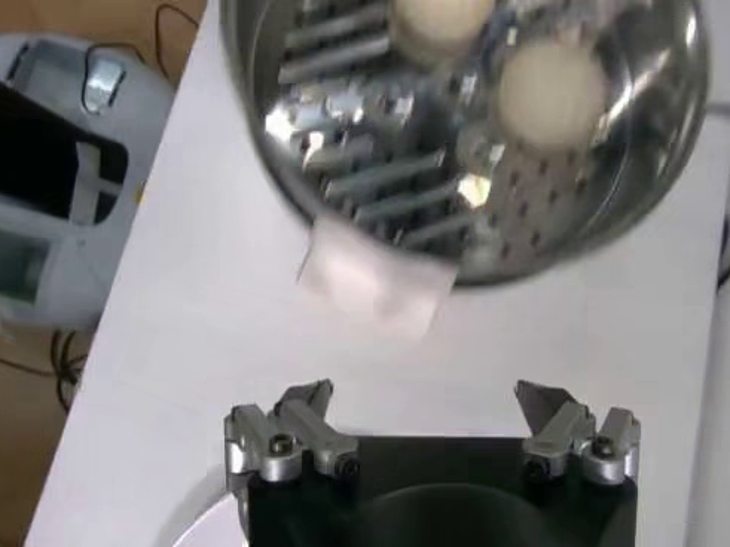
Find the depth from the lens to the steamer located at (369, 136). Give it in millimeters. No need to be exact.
345 millimetres.
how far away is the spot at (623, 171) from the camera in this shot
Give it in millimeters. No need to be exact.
347 millimetres.
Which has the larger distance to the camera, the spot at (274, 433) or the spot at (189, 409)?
The spot at (189, 409).
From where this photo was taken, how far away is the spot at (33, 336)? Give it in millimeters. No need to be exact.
1174 millimetres.
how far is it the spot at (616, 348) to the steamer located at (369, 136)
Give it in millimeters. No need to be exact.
340 millimetres.
